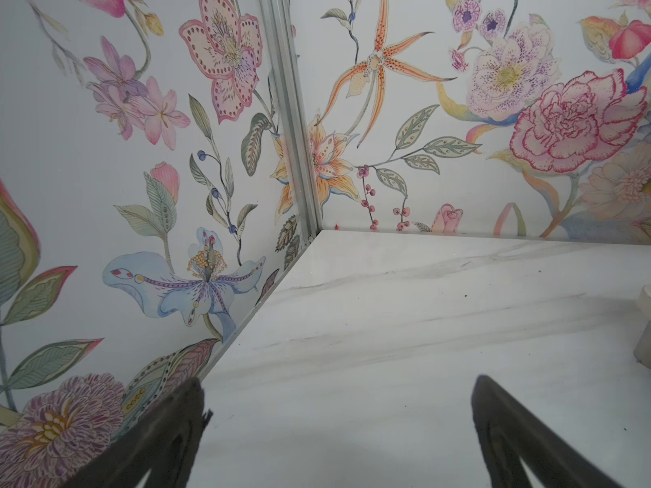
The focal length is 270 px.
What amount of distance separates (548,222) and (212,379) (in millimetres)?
548

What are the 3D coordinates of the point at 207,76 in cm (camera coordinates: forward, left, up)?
(35.5, 15.0, 20.2)

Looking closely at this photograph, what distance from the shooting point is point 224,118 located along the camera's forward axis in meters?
0.384

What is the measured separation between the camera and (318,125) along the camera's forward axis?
522mm

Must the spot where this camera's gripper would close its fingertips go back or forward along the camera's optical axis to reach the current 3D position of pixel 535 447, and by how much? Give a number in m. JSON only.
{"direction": "back", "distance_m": 0.031}

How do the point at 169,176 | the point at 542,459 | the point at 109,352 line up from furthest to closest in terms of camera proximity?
the point at 169,176, the point at 109,352, the point at 542,459

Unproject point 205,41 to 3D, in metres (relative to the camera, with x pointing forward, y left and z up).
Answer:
(0.347, 0.151, 0.239)

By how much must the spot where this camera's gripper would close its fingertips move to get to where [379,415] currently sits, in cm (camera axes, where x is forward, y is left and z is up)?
(14.4, -4.3, -9.0)

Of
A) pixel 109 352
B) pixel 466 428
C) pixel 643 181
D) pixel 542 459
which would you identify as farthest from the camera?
pixel 643 181

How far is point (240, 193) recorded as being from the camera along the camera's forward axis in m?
0.424

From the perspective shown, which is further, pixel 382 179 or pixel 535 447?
pixel 382 179

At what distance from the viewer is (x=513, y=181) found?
0.444 metres

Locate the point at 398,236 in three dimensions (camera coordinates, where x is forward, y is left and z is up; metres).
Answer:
(0.497, -0.136, 0.014)

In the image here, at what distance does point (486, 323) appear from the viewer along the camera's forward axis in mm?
302

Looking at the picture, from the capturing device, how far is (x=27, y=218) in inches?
8.59

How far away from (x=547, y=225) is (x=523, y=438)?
511 millimetres

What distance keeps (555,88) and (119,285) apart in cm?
60.0

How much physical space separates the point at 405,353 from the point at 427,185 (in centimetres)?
31.6

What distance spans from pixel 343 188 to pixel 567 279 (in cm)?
38.5

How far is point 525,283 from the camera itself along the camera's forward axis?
1.129 feet

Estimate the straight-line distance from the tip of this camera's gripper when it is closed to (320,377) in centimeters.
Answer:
19.9

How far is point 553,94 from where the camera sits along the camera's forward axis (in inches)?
14.94

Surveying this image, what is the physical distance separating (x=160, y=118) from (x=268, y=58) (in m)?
0.242

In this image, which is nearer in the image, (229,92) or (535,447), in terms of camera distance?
(535,447)

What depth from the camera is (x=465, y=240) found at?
0.454 meters

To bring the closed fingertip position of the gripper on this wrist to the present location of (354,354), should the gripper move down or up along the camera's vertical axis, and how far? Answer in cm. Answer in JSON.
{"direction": "down", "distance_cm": 6.2}

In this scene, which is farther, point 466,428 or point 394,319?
point 394,319
